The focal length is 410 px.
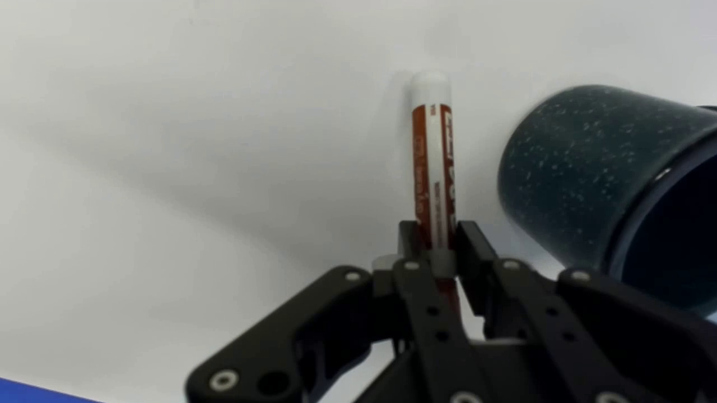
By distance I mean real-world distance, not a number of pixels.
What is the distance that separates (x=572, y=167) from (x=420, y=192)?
69 mm

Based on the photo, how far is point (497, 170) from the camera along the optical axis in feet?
0.783

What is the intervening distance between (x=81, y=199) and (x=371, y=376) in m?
0.211

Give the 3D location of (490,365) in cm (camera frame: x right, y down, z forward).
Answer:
(2.8, 3.5, 8.8)

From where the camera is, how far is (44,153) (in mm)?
182

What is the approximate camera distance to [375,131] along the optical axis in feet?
0.694

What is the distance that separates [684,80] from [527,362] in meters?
0.239

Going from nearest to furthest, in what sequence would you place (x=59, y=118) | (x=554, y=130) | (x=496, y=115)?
(x=59, y=118) → (x=554, y=130) → (x=496, y=115)

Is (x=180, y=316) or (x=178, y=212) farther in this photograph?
(x=180, y=316)

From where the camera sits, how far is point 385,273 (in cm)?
13.2

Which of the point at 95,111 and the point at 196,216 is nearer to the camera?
the point at 95,111

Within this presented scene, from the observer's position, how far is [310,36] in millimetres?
184

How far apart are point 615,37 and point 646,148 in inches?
3.61

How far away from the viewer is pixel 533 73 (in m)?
0.216

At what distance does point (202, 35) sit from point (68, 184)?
94mm

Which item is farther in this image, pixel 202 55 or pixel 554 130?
pixel 554 130

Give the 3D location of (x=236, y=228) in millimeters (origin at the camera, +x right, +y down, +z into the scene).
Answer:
(-66, 13, 219)

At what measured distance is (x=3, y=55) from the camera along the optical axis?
0.162m

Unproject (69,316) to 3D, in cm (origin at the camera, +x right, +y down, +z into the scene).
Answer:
(-15.7, 6.1, 22.1)

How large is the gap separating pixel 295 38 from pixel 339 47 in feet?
0.066

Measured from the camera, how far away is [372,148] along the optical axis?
21.6cm

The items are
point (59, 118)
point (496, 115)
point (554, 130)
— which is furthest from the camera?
point (496, 115)

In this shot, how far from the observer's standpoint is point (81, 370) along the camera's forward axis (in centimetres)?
23.8
